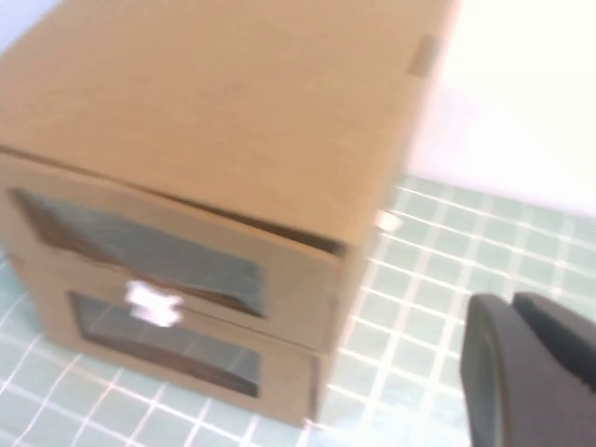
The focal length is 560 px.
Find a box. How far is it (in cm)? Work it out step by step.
Location: (259, 372)
Opposite edges: (31, 296), (320, 394)
Apparent span = √((320 - 31)² + (394 - 296)²) = 305 px
Actual span ≈ 28.0 cm
Distance = focal length × actual span / apparent span = 560 × 28.0 / 305 = 51.4 cm
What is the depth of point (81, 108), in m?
0.397
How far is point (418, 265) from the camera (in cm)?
65.5
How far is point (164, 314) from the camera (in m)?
0.454
